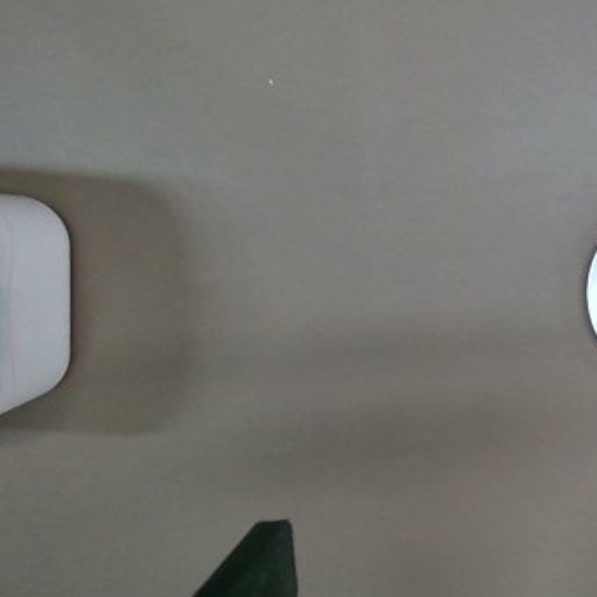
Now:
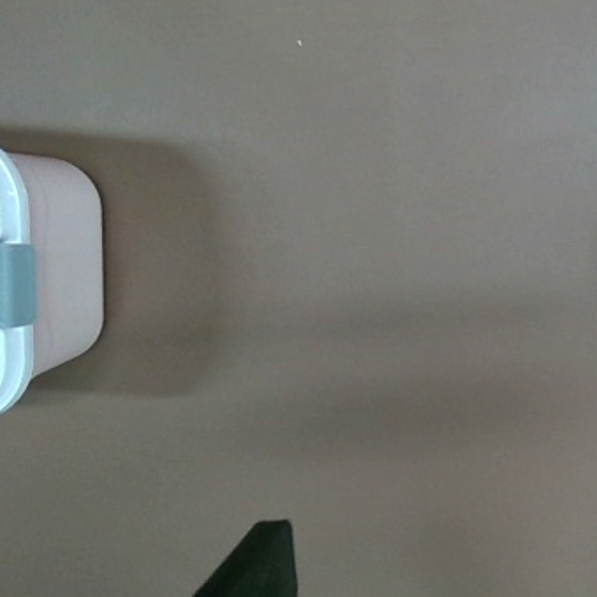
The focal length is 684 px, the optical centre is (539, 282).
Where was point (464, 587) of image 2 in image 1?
out of view
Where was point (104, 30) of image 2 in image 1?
[76, 69]
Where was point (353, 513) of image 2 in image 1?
[323, 550]
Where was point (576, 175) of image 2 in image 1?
[544, 209]
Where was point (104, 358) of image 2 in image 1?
[71, 396]
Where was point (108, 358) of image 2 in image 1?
[74, 396]
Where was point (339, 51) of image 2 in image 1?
[309, 90]
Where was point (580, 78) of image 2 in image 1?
[547, 115]
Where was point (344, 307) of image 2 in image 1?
[314, 342]
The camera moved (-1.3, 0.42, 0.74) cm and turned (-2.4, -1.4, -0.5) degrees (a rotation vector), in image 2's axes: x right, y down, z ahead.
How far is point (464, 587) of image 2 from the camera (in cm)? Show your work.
In image 1: out of view, so can't triangulate
Depth ≈ 70.9 cm
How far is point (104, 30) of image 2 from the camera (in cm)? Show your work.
In image 1: (76, 69)
Lens distortion: too large to triangulate
Depth ≈ 64.2 cm
